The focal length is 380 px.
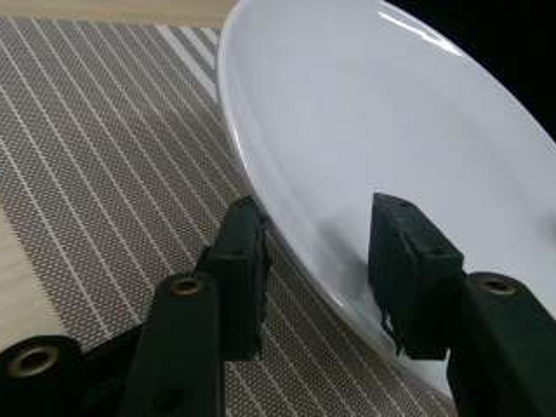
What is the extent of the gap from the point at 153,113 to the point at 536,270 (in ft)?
0.756

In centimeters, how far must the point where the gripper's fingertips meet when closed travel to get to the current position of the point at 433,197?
8.0

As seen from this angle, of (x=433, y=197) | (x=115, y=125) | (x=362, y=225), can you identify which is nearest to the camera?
(x=362, y=225)

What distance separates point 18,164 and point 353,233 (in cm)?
16.6

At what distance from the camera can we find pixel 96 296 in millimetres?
164

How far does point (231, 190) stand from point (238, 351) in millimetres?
167

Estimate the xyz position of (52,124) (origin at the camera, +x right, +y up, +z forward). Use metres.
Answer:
(-0.123, 0.046, 0.207)

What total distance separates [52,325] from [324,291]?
0.121m

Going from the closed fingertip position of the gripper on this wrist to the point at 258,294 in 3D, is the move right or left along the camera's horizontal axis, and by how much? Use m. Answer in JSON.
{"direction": "left", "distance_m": 0.017}

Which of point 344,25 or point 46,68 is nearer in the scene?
point 344,25

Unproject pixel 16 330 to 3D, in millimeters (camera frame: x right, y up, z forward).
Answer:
(-99, -47, 144)

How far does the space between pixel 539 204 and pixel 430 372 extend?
5.82 inches

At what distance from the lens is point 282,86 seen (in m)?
0.146

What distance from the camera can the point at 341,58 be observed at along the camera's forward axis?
0.579ft

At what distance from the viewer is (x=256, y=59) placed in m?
0.136

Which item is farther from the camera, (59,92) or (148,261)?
(59,92)

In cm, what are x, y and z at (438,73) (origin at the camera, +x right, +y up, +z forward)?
(9.0, 7.6, 20.8)

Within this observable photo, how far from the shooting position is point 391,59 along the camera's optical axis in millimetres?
196

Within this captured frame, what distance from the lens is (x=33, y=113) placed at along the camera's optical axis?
206 millimetres

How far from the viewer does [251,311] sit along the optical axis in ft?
0.246

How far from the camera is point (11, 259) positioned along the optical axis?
15.8 cm

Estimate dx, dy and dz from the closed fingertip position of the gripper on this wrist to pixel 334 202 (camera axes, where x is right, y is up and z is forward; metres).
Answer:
(0.006, 0.008, 0.016)

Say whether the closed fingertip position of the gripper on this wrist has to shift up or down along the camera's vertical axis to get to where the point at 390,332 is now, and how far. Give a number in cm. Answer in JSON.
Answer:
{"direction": "down", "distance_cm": 2.2}

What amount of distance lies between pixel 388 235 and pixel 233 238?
3.6 centimetres

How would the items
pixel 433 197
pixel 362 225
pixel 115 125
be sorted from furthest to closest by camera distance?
1. pixel 115 125
2. pixel 433 197
3. pixel 362 225

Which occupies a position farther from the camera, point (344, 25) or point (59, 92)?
point (59, 92)

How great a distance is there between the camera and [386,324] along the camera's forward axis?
87 millimetres
